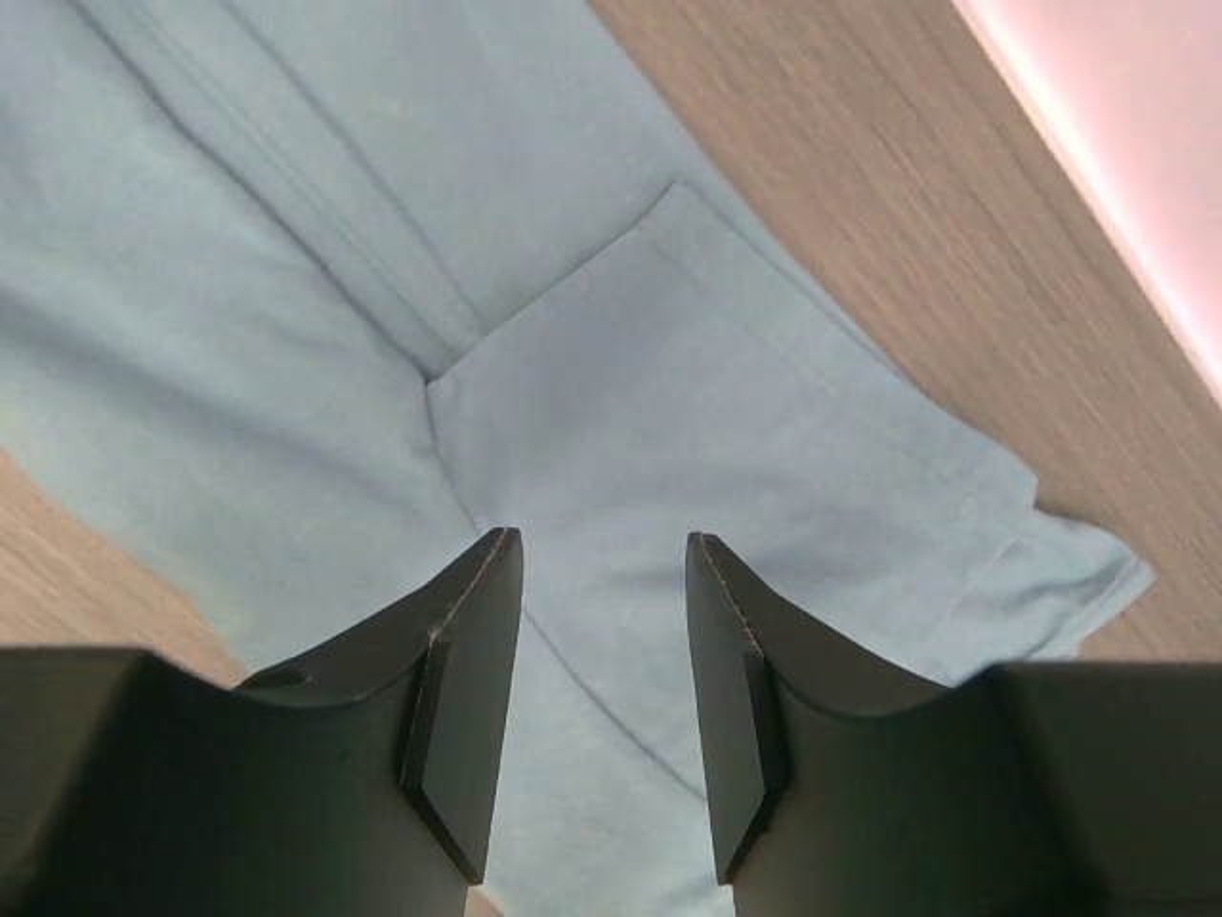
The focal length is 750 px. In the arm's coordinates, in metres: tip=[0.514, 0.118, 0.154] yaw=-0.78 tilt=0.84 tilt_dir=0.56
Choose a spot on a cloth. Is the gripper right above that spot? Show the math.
Cloth: pixel (363, 291)
Going straight down, the gripper lands at: (515, 484)
Error right in the picture ≈ -0.053 m
Error up in the picture ≈ 0.068 m
Picture right, in the arm's axes = (cos(yaw), sin(yaw)) = (cos(-0.78), sin(-0.78)) = (0.711, -0.703)
Picture up, in the arm's axes = (-sin(yaw), cos(yaw)) = (0.703, 0.711)
Move = error right × picture right + error up × picture up = -0.053 × (0.711, -0.703) + 0.068 × (0.703, 0.711) = (0.010, 0.086) m
New position = tip + move = (0.514, 0.118) + (0.010, 0.086) = (0.524, 0.204) m
Length of the move = √(0.010² + 0.086²) = 0.087 m
Lined up (within 0.02 m)? 0.087 ≥ 0.02, so no
